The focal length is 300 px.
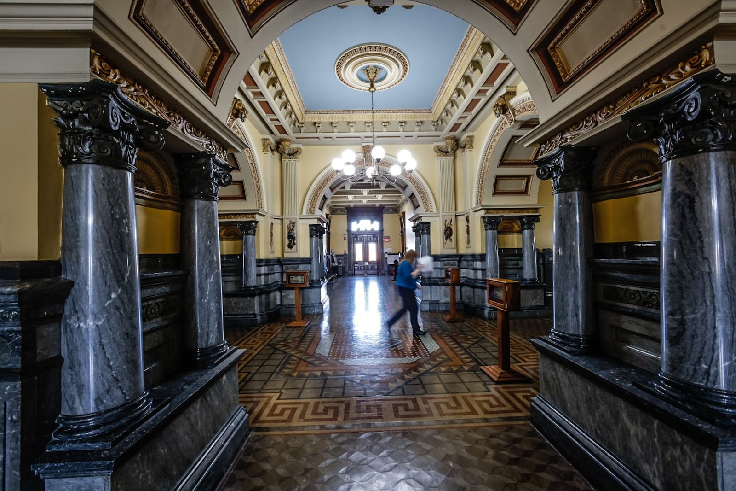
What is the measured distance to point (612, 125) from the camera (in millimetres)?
2234

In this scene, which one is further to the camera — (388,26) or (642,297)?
(388,26)

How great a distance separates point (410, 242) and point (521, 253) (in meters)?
6.75

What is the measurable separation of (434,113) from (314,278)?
522cm

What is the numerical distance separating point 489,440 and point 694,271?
1.97 m

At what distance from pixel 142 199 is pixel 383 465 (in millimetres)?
2758

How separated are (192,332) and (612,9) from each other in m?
3.94

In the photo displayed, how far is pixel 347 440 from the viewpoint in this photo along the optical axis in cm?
268

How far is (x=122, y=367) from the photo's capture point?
1.66 metres

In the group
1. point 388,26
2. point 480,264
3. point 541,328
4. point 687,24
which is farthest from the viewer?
point 480,264

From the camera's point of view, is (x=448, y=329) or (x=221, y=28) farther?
(x=448, y=329)

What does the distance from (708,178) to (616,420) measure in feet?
5.27

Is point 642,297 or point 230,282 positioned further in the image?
point 230,282

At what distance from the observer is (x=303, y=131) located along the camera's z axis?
7684 mm

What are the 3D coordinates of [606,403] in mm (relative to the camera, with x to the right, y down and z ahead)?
(1678, 1106, 2137)

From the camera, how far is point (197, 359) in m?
2.53

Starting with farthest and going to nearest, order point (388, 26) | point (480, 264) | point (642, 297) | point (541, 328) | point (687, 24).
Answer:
1. point (480, 264)
2. point (541, 328)
3. point (388, 26)
4. point (642, 297)
5. point (687, 24)

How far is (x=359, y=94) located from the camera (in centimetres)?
658

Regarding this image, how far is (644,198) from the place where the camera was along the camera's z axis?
7.87 ft

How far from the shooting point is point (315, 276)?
8.37 meters

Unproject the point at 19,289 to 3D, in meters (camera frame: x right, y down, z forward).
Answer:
(-1.55, 0.19, 1.36)

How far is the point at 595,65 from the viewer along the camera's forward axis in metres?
2.33

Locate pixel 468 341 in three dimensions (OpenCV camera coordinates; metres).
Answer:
(1.79, 1.71, 5.41)
